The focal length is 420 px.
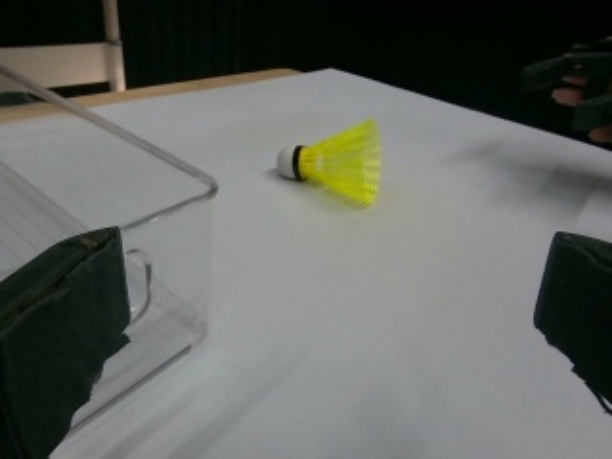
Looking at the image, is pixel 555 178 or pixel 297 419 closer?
pixel 297 419

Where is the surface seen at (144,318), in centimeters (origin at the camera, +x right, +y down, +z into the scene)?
(-6.2, 3.4, 15.6)

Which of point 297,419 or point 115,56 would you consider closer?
point 297,419

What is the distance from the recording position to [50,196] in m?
0.261

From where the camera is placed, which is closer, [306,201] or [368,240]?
[368,240]

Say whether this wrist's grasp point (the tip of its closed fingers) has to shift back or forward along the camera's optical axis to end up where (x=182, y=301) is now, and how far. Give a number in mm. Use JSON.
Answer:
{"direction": "forward", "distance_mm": 55}

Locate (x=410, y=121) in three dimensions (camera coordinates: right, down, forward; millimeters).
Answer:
(131, -136, 528)

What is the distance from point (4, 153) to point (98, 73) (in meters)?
0.784

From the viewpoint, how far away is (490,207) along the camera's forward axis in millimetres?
359

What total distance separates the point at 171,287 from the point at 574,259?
0.431 ft

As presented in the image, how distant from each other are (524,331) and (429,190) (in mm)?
165

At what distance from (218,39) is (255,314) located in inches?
39.49

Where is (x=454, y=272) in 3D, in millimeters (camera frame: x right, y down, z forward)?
(95, 28, 271)

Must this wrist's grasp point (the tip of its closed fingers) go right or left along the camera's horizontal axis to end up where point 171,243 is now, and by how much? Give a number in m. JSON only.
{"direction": "left", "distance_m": 0.055}

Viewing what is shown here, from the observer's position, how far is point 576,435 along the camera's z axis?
0.182 metres

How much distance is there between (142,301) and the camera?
15.1 cm

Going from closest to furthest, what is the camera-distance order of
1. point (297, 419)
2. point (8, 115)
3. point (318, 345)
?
point (297, 419) → point (318, 345) → point (8, 115)

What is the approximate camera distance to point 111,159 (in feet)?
0.646

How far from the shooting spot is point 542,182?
1.381 feet

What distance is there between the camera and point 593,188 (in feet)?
1.397

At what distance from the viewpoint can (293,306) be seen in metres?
0.222

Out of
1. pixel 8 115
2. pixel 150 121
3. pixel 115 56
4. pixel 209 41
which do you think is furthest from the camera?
pixel 209 41

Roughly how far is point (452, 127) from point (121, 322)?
0.522m

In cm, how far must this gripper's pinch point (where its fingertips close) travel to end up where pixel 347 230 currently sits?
18.1

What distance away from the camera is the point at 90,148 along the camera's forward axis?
20.7 centimetres

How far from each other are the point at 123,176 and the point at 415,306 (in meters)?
0.170

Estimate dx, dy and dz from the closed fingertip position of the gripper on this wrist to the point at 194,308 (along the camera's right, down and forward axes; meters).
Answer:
(-0.054, 0.027, 0.064)
